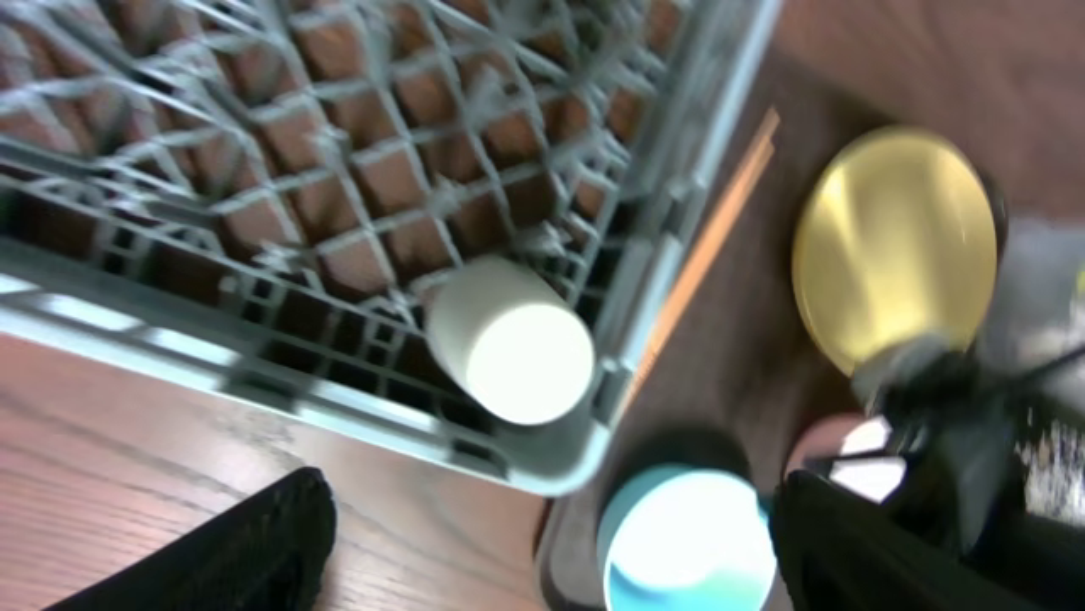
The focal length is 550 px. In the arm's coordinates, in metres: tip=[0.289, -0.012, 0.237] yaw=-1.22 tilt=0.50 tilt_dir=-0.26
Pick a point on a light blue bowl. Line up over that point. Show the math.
Light blue bowl: at (733, 586)
Going straight down, the gripper lands at: (422, 344)
Offset right in the picture ≈ 0.204 m
Offset up in the picture ≈ -0.167 m
Picture right, in the arm's axes = (cos(yaw), sin(yaw)) = (cos(-1.22), sin(-1.22)) = (0.344, -0.939)
Picture up, in the arm's axes = (-sin(yaw), cos(yaw)) = (0.939, 0.344)
Move = offset right × picture right + offset up × picture up = 0.204 × (0.344, -0.939) + (-0.167) × (0.939, 0.344) = (-0.087, -0.249) m
New position = tip + move = (0.289, -0.012) + (-0.087, -0.249) = (0.202, -0.261) m
Length of the move = √((-0.087)² + (-0.249)²) = 0.264 m
Lined up before the move (within 0.02 m)? 0.264 ≥ 0.02, so no
